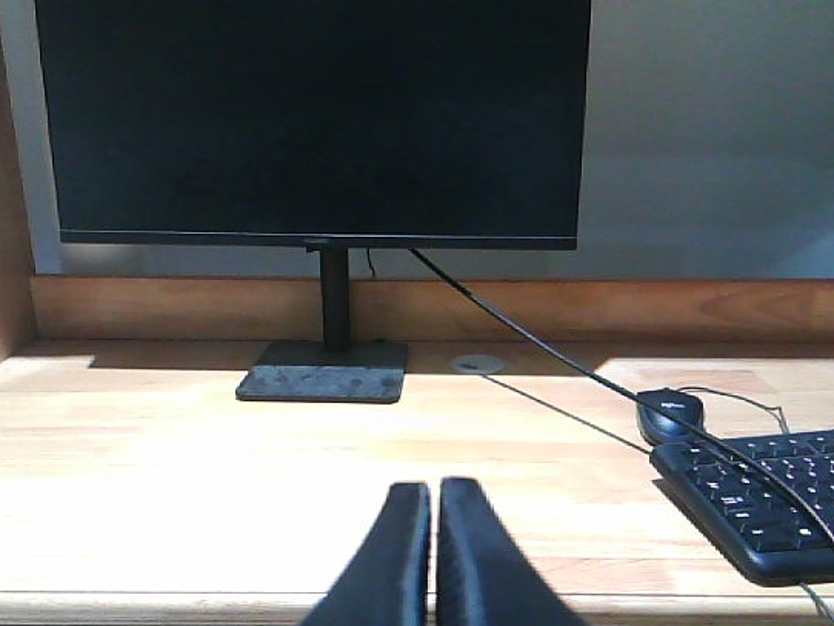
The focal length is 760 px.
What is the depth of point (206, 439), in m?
0.737
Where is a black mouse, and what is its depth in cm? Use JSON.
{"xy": [676, 408], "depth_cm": 71.5}
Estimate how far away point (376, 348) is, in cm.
91.8
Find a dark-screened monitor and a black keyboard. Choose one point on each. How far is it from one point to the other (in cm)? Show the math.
Dark-screened monitor: pixel (308, 117), depth ≈ 75.9 cm
Black keyboard: pixel (816, 492), depth ≈ 57.5 cm
Offset across the image ≈ 53.2 cm
Depth offset = 75.9 - 57.5 = 18.4 cm
Distance = √(offset across the image² + depth offset²) = √(53.2² + 18.4²) = 56.3 cm
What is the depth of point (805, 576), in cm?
51.6
